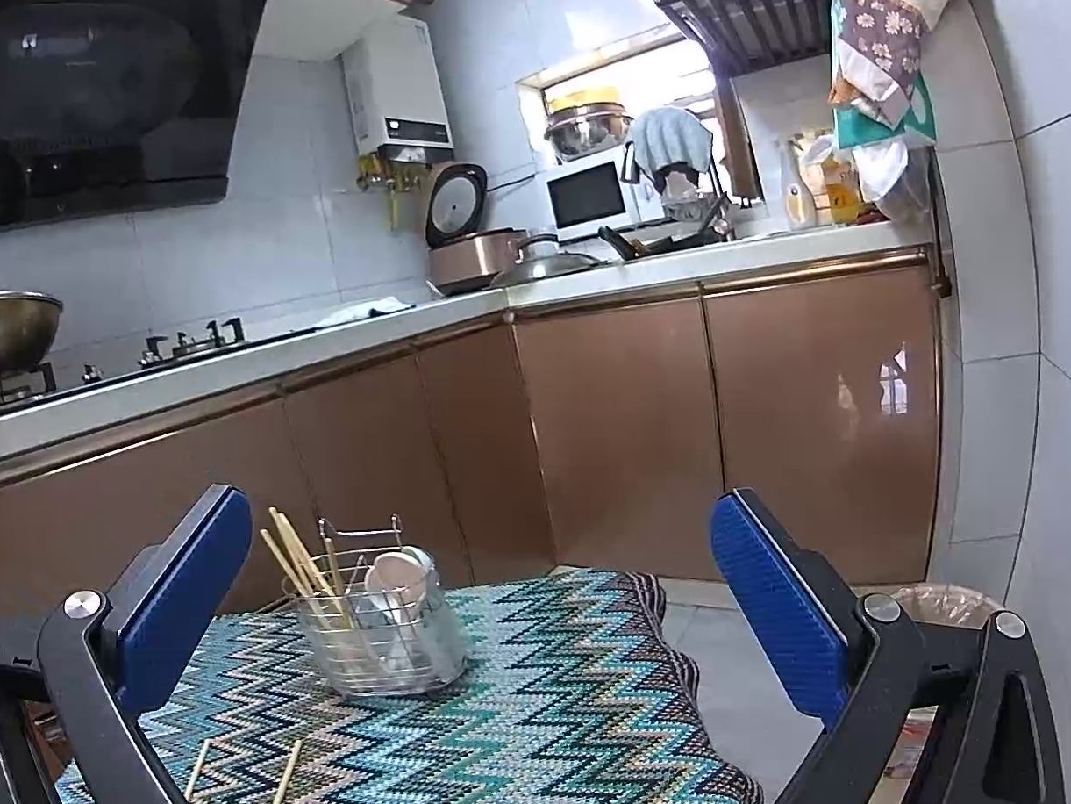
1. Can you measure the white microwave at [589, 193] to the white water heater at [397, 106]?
around 67.3 centimeters
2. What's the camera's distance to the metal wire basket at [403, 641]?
around 42.4 centimeters
